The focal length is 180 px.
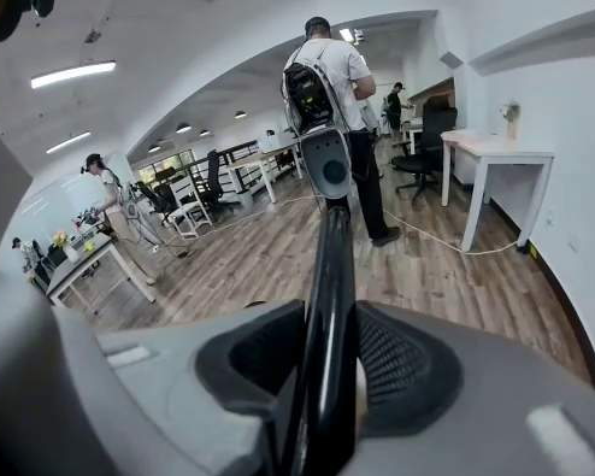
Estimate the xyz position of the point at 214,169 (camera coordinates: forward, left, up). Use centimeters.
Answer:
(313.1, 154.7, 120.8)

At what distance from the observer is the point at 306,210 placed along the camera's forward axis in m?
2.51

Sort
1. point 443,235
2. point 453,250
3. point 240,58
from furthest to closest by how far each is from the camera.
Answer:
point 240,58 → point 443,235 → point 453,250

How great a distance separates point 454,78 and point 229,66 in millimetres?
3206

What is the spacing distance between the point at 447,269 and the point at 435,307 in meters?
0.35

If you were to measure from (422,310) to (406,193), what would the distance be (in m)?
1.71

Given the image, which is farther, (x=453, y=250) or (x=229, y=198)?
(x=229, y=198)

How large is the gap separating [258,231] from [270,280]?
955 mm

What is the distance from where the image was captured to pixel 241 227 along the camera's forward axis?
2.67m

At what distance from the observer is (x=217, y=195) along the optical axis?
3311 millimetres

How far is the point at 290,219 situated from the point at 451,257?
1.85 m

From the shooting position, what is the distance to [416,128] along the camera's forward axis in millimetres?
2100

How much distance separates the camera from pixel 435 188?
6.327 ft

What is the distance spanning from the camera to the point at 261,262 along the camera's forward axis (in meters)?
1.83

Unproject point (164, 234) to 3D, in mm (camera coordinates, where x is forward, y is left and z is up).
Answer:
(3501, 2773, 5)

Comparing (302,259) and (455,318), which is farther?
(302,259)

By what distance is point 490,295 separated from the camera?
744mm

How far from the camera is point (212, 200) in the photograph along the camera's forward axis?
3.34 m

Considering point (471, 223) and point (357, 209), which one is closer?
point (471, 223)

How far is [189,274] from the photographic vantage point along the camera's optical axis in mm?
2023

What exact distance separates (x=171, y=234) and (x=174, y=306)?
2.25m

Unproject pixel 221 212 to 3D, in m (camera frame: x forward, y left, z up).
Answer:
(3.481, 1.494, 0.462)

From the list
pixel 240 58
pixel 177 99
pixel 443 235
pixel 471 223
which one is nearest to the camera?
pixel 471 223
